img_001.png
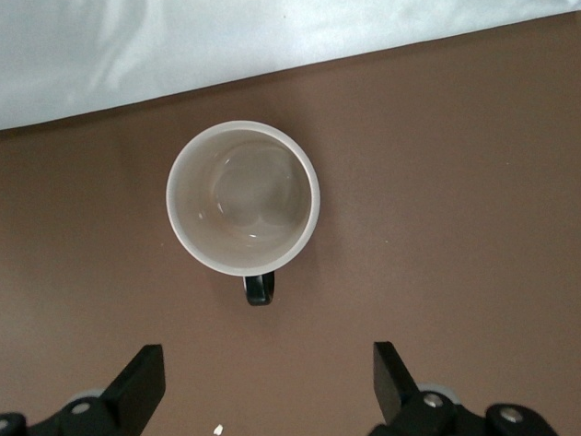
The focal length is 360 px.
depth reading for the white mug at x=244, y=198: 0.303 m
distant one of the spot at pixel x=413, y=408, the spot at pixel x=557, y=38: the spot at pixel x=557, y=38
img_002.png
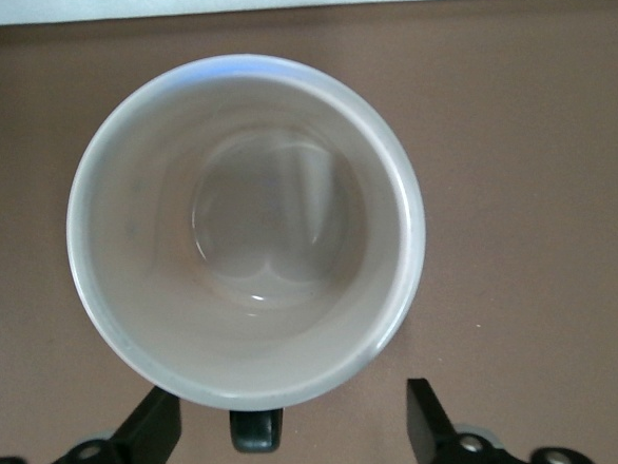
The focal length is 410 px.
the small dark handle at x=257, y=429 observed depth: 0.131 m
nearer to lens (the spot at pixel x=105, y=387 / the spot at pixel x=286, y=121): the spot at pixel x=286, y=121
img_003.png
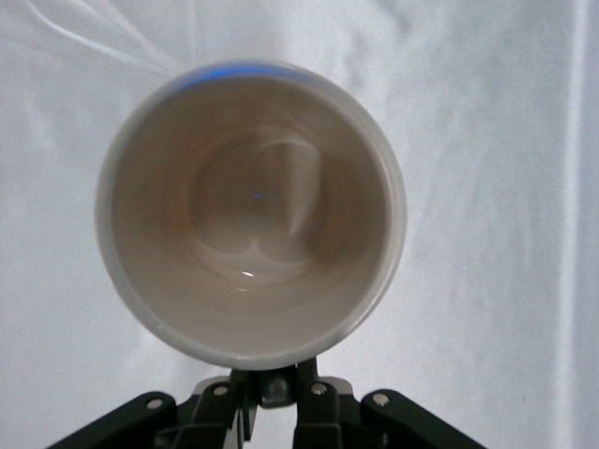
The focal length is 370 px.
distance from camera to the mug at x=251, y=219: 0.194 m
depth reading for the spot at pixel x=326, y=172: 0.190 m
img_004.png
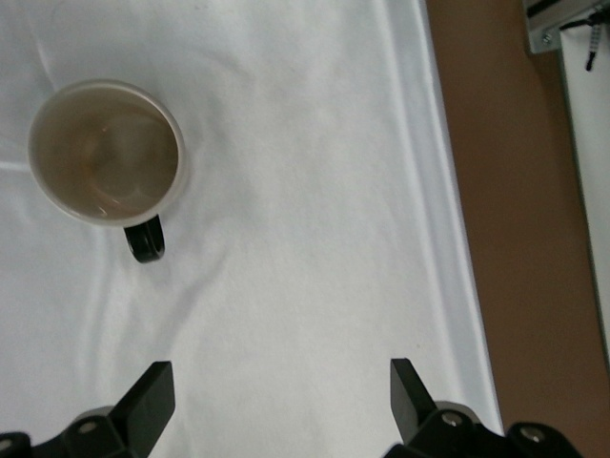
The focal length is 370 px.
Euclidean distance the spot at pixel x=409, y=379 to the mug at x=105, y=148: 0.302 m
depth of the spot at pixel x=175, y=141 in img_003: 0.151 m
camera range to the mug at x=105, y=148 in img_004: 0.311 m
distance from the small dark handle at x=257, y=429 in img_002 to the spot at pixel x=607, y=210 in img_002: 0.193 m
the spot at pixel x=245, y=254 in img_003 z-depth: 0.192 m
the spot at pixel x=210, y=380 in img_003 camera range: 0.124 m
